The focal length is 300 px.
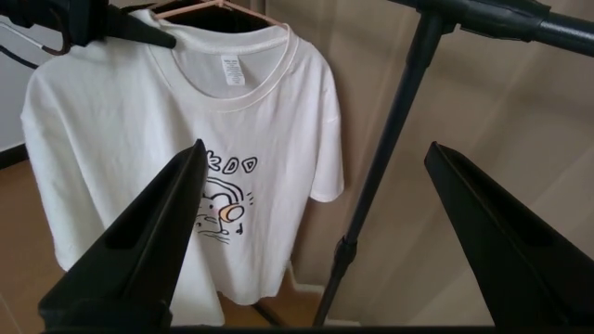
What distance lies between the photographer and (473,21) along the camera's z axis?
0.696 feet

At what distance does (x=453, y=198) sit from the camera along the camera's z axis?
0.126m

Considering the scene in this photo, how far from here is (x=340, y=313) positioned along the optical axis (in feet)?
3.841

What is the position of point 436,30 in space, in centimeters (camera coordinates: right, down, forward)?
(11.4, -11.1, 23.4)

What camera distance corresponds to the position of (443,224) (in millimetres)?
633

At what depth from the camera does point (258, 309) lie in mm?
1111

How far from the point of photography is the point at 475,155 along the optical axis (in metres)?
0.497

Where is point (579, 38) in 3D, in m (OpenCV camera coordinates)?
(0.184, -0.084, 0.187)

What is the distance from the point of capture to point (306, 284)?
47.90 inches

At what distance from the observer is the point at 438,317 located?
0.838 m

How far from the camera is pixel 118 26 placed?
1.161 feet
